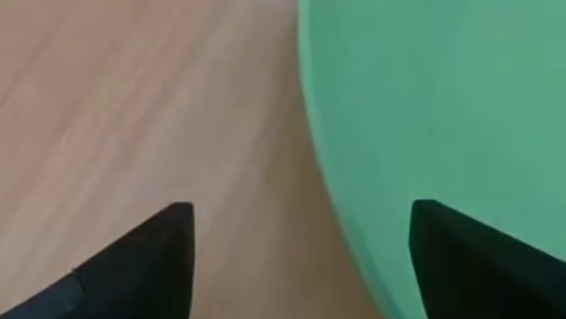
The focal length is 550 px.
The z-distance from the camera to the surface at (x=508, y=50) is 0.17 m.
Measured in 3D, the distance from the surface at (x=38, y=43) to the surface at (x=108, y=159) is 0.04 m.
Comparing how far the surface at (x=531, y=7) and the surface at (x=343, y=181) are from the camera, the nearer is the surface at (x=343, y=181).
The surface at (x=34, y=121) has a depth from the camera of 0.14 m.
The actual distance between the surface at (x=508, y=50) and the surface at (x=34, y=121) is close to 0.14 m.
